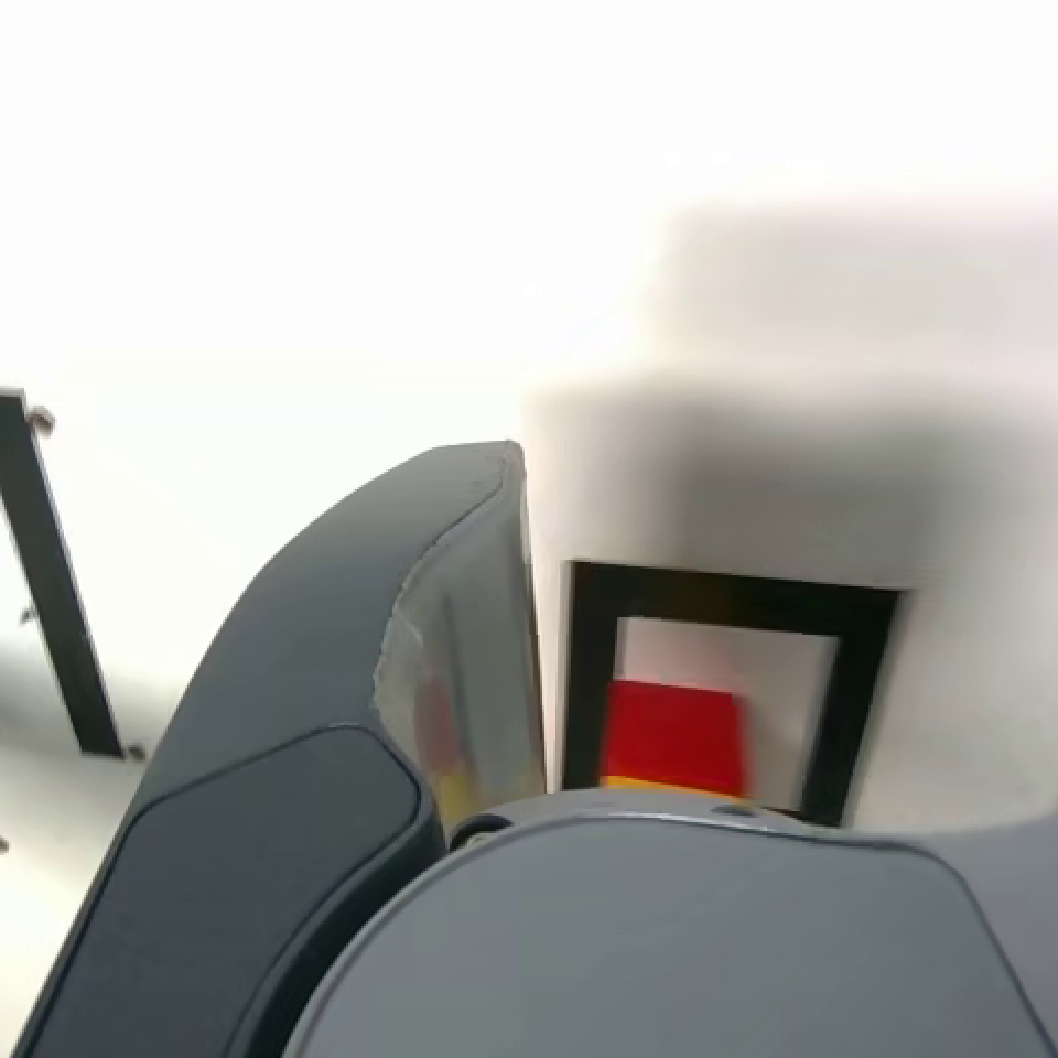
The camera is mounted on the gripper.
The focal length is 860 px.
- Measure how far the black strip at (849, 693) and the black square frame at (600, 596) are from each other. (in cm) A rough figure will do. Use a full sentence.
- In the real scene, the black strip at (849, 693) and the black square frame at (600, 596) are separated by 8 centimetres, point to point.
